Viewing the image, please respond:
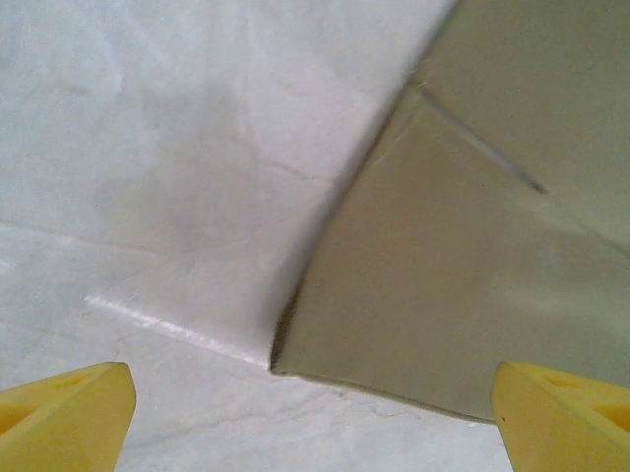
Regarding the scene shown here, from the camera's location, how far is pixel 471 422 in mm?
213

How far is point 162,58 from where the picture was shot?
4.96 inches

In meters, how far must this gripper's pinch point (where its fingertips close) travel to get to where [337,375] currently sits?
0.093

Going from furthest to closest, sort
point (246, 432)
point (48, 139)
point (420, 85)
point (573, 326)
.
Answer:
1. point (573, 326)
2. point (246, 432)
3. point (420, 85)
4. point (48, 139)

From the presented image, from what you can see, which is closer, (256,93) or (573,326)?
(256,93)

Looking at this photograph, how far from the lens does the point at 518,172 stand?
0.177m

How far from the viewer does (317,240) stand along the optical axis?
0.522ft

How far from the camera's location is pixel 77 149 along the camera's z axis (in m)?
0.127

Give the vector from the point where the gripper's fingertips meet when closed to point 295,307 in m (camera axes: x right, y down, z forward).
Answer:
(-0.007, -0.006, 0.071)

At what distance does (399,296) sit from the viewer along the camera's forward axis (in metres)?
0.178

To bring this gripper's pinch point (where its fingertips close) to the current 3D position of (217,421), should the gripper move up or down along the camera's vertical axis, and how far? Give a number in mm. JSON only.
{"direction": "down", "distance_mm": 46}

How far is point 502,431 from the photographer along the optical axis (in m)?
0.090

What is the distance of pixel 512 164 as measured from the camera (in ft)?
0.573

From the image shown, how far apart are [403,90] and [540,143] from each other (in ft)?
0.246

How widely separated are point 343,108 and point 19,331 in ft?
0.472

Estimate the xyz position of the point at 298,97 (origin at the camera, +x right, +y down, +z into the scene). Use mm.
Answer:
(-4, -51, 141)

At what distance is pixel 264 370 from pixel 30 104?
130 mm

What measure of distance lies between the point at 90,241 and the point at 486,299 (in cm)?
17.8

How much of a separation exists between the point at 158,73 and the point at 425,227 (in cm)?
12.1

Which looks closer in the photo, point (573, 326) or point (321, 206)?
point (321, 206)

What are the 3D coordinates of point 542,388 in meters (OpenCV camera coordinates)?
(0.046, 0.030, 0.075)

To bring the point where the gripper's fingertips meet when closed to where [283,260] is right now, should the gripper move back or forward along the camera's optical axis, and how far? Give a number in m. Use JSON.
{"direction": "forward", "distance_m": 0.065}

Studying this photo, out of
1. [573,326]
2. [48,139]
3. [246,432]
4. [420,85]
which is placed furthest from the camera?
[573,326]

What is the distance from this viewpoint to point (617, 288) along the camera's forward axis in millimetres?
217

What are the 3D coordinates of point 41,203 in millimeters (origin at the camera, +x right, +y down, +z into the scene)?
(-90, -11, 128)

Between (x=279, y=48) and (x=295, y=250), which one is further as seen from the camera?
(x=295, y=250)

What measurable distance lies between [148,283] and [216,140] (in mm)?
60
